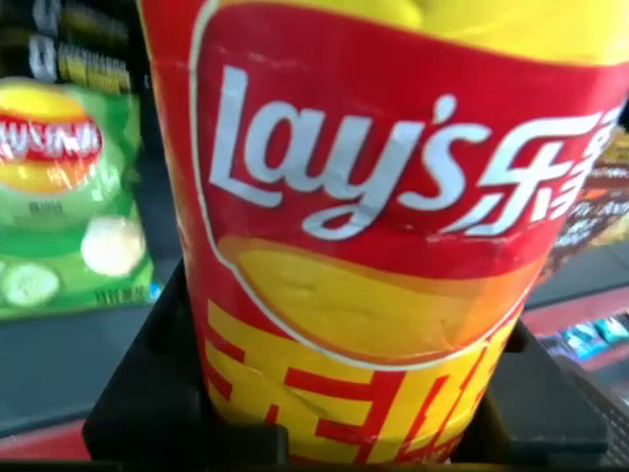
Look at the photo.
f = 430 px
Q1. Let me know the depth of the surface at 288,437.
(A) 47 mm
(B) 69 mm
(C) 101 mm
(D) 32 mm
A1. B

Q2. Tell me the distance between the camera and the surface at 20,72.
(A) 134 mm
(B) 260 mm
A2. B

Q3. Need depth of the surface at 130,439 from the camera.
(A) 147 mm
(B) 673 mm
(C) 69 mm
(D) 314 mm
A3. C

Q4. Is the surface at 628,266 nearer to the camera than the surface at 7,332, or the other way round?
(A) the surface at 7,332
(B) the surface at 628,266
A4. A

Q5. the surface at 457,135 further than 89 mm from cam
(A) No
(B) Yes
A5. A

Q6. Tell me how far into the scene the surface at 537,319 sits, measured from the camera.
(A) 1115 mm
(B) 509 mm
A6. B

